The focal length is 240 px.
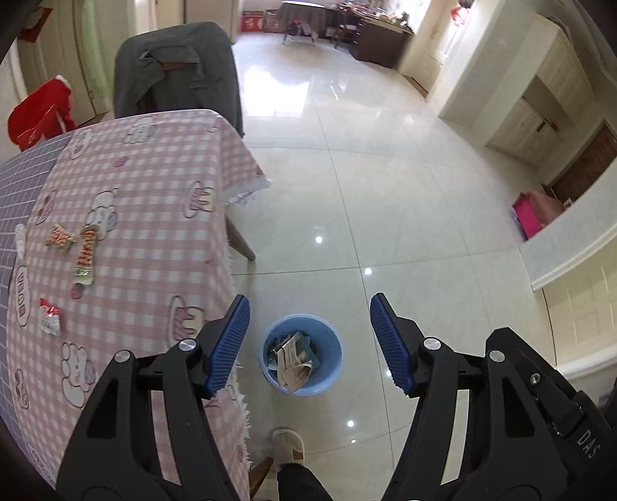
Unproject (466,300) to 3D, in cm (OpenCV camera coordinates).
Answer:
(87.7, 35.4, 109.0)

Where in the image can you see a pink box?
(530, 214)

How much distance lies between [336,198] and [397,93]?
1.973 meters

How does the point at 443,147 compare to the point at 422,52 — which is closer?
the point at 443,147

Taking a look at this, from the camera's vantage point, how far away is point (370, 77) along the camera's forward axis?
2364 mm

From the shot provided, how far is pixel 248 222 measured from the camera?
1.086 meters

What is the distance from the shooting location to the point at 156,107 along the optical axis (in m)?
0.791

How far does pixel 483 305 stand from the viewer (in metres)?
1.094

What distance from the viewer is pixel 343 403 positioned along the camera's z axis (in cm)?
77.0

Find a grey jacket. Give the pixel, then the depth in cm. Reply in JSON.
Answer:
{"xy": [177, 69], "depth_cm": 65.9}

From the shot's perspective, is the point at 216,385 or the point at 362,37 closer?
the point at 216,385

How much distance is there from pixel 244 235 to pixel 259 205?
178 millimetres

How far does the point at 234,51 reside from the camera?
7.416 ft

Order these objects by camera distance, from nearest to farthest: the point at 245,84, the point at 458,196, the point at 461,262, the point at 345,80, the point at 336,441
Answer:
the point at 336,441 → the point at 461,262 → the point at 458,196 → the point at 245,84 → the point at 345,80

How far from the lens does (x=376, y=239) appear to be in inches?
46.18

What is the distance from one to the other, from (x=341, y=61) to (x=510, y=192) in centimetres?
261.0

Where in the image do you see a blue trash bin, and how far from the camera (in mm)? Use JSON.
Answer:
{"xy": [331, 370], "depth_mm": 643}

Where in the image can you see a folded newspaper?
(293, 358)

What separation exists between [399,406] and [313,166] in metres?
1.326

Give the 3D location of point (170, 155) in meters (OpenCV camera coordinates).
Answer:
(-0.199, -0.118, 0.283)

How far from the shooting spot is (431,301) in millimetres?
1055

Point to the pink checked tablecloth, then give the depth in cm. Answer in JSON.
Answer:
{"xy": [146, 231], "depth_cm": 22.5}
